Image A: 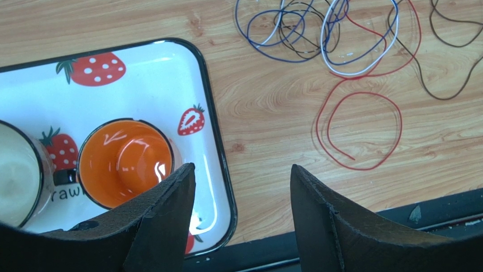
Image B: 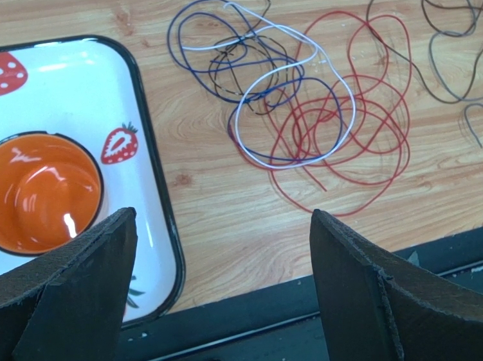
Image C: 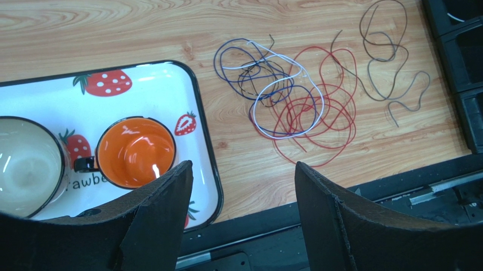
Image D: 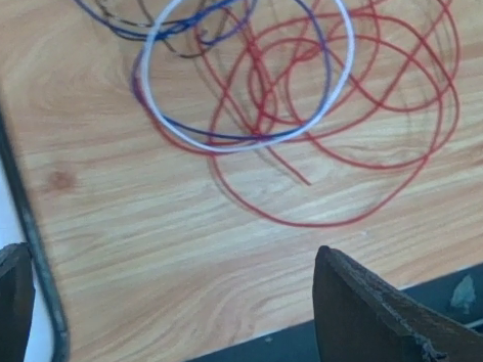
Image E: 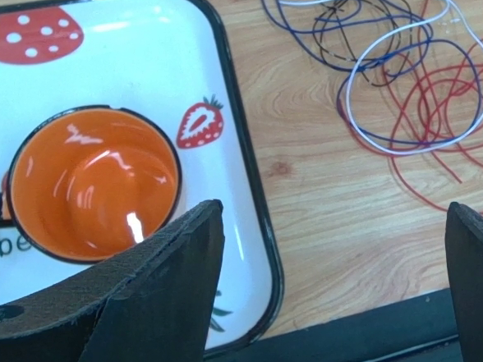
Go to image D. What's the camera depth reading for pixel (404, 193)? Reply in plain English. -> Pixel (404, 193) sits 16.0 in from the camera.
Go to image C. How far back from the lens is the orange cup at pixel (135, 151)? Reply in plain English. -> The orange cup at pixel (135, 151) has a depth from the camera of 13.9 in.
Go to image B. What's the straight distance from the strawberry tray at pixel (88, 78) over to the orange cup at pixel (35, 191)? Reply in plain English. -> The direct distance between the strawberry tray at pixel (88, 78) and the orange cup at pixel (35, 191) works out to 4.6 in.
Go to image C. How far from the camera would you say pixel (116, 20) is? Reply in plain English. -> Pixel (116, 20) is at a depth of 15.9 in.
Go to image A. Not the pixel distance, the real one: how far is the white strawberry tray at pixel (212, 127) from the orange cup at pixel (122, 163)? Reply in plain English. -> As the crow flies, the white strawberry tray at pixel (212, 127) to the orange cup at pixel (122, 163) is 4.5 in.
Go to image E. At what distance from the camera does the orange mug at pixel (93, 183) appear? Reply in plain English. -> From the look of it, the orange mug at pixel (93, 183) is 15.0 in from the camera.
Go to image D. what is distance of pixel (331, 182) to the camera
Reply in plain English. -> The distance from the camera to pixel (331, 182) is 15.6 in.
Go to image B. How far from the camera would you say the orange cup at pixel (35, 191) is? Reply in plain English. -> The distance between the lens and the orange cup at pixel (35, 191) is 13.7 in.
